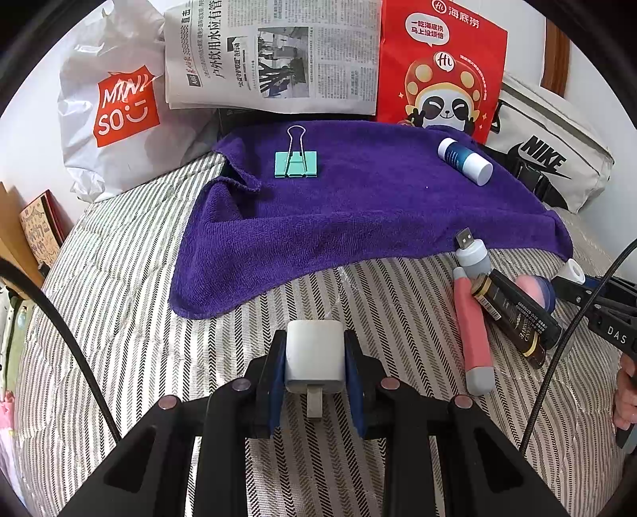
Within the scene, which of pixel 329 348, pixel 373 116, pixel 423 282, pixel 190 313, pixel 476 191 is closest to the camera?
pixel 329 348

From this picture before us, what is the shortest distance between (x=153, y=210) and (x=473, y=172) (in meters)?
0.366

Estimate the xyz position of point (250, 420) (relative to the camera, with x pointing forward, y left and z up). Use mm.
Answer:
(65, 20, -45)

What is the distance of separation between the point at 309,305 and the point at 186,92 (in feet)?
0.685

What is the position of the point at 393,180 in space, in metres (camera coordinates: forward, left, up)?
(0.227, -0.081, 0.098)

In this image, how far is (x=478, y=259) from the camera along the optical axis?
13.9 cm

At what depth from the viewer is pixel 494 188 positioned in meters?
0.238

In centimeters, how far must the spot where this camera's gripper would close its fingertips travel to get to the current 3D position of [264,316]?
3.1

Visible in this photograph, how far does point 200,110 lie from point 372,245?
0.273 metres

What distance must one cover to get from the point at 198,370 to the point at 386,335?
10.5 centimetres

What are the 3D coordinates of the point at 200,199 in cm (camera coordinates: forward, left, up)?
(14.9, 7.8, 5.3)

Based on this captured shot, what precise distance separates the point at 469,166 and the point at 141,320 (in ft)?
1.188

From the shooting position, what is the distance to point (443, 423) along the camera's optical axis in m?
0.060

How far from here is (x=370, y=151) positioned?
27.1cm

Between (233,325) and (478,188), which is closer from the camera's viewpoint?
(233,325)

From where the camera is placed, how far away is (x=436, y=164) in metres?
0.266

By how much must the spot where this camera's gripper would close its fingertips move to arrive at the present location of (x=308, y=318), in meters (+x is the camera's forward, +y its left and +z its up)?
(0.005, 0.003, 0.011)

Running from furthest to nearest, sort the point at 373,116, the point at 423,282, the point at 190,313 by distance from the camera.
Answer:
the point at 373,116 > the point at 423,282 > the point at 190,313

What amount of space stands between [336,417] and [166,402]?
7.6cm

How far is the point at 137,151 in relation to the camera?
19.9 cm

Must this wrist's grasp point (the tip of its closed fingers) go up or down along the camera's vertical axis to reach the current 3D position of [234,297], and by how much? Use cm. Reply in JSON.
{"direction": "up", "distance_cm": 2.2}

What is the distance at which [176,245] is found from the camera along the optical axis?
17.3cm

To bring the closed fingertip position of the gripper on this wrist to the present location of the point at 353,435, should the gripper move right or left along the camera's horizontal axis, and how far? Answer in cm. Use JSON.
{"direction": "right", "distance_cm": 1.9}

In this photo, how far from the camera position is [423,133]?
0.905ft

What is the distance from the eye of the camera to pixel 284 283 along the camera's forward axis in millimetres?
150

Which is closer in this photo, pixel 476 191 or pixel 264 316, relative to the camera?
pixel 264 316

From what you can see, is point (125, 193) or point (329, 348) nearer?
point (329, 348)
